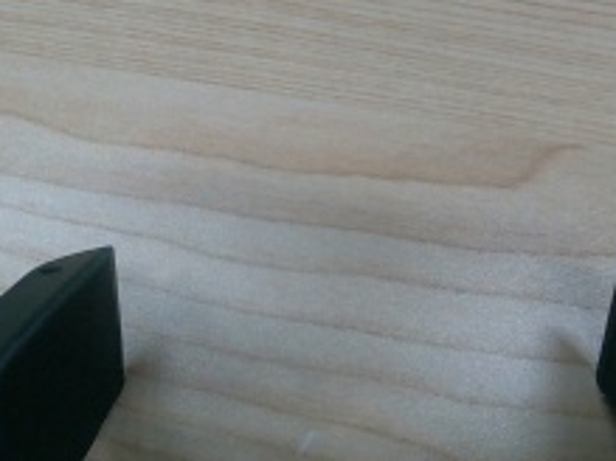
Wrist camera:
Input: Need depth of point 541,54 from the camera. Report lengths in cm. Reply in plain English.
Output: Measured from the camera, point 541,54 is 13.8 cm away.
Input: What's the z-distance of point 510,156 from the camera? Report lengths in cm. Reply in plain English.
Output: From the lens, point 510,156 is about 12.4 cm away.
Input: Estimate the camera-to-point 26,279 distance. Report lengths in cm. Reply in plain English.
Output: Point 26,279 is at a depth of 7.7 cm.
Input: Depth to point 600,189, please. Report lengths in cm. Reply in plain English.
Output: From where the picture was taken, point 600,189 is about 12.0 cm away.
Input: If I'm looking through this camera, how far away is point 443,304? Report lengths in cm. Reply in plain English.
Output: Point 443,304 sits 10.8 cm from the camera.
